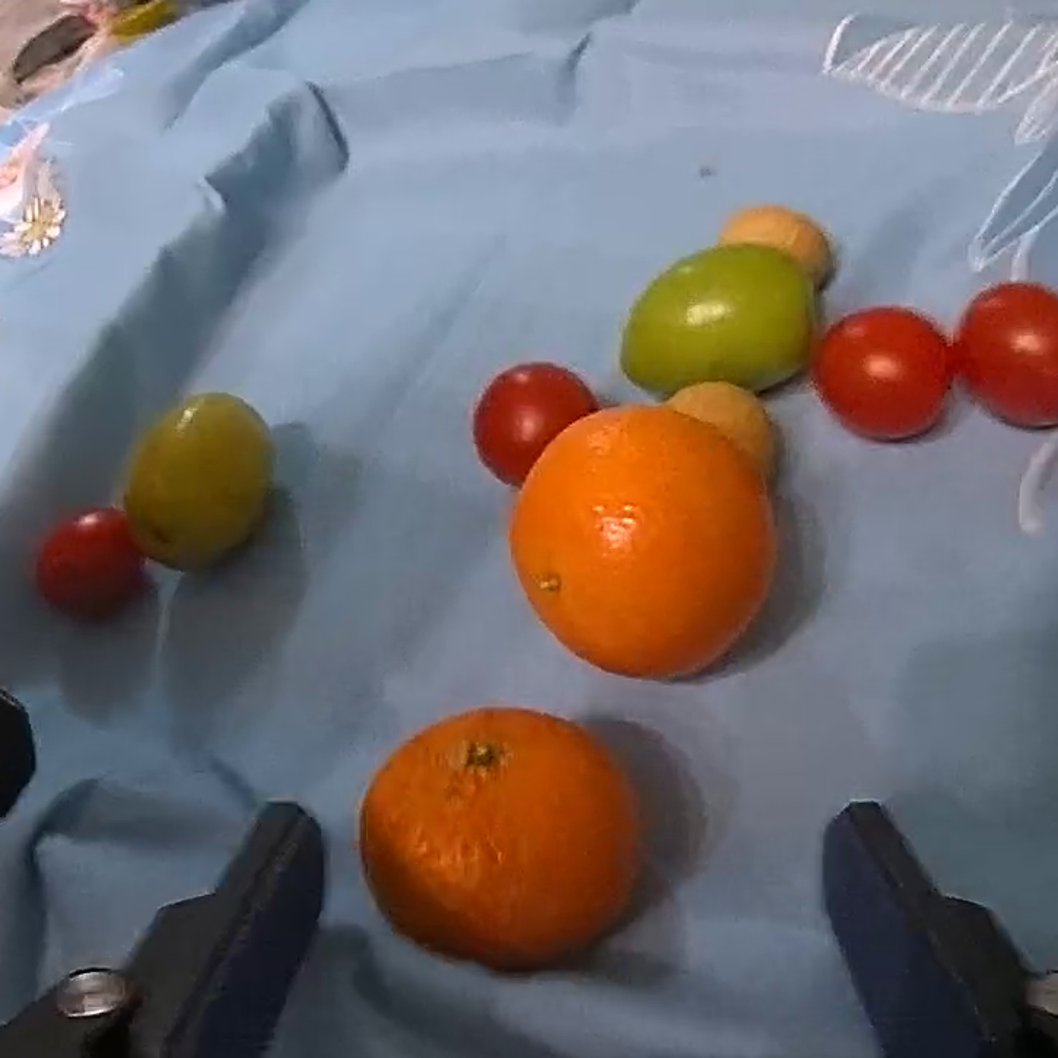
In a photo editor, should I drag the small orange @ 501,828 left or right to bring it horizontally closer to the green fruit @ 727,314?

right

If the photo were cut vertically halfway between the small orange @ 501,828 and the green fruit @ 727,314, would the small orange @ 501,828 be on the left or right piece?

left

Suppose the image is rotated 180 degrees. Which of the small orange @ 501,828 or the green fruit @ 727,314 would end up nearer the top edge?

the small orange

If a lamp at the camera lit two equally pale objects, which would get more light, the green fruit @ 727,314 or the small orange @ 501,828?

the small orange

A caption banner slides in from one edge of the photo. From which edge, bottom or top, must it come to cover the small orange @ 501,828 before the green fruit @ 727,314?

bottom

